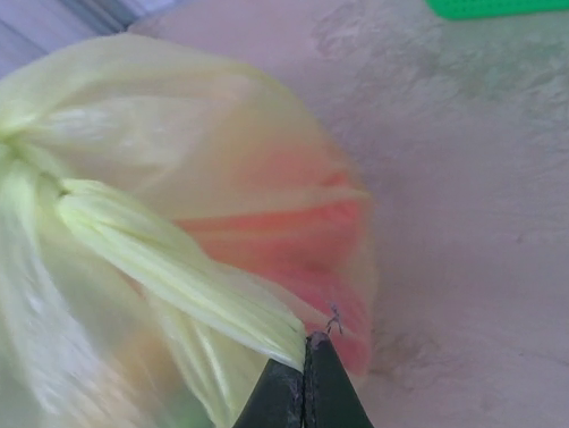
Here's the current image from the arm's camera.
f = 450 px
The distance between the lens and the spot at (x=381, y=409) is 296 mm.
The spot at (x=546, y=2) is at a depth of 329 mm.
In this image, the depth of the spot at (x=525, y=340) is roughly 264 mm.
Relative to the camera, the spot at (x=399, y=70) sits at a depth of 408 mm.
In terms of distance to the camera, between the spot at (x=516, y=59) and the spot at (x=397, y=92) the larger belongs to the spot at (x=397, y=92).
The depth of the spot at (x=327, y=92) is 452 mm.
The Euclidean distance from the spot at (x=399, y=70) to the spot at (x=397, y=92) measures 25 mm.
